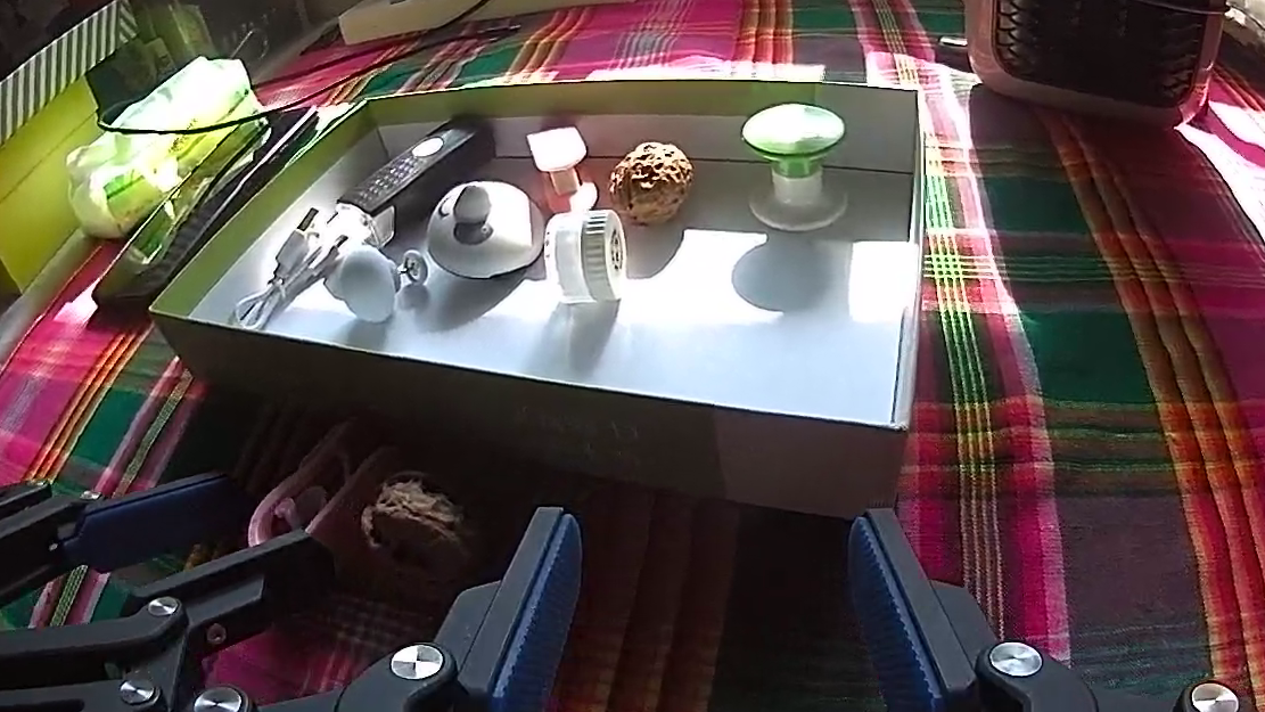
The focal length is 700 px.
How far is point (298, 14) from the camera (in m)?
0.548
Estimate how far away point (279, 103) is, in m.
0.405
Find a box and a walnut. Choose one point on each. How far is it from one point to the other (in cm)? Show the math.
Box: at (754, 359), depth: about 19.1 cm
Walnut: at (652, 179), depth: about 22.3 cm
Difference in the image plane: about 6.5 cm
Depth difference = 22.3 - 19.1 = 3.2 cm
Straight-line distance = sqrt(difference in the image plane^2 + depth difference^2) = sqrt(6.5^2 + 3.2^2) = 7.2 cm
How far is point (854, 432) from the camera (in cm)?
13.1
